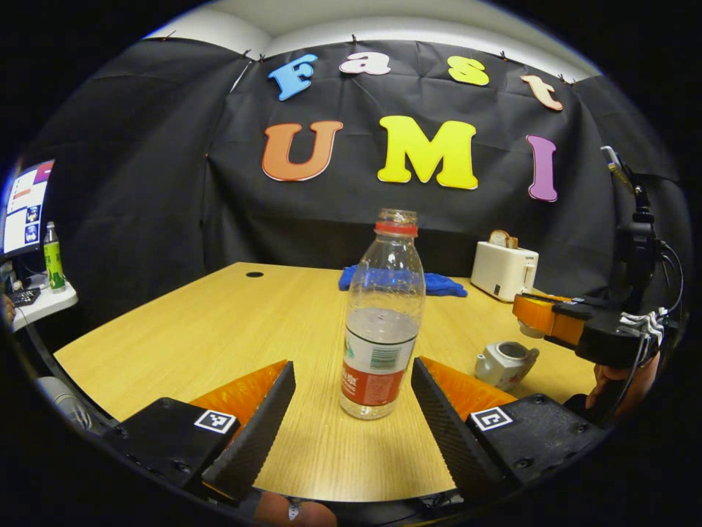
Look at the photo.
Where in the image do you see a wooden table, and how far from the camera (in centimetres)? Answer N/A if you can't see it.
(197, 329), 29.8 centimetres
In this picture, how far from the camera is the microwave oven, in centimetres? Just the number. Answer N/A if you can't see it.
N/A
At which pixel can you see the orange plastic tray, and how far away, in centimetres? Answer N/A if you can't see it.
N/A
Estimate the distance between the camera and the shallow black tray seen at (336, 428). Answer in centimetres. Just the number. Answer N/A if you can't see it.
N/A
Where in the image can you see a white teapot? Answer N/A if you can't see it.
(506, 362)
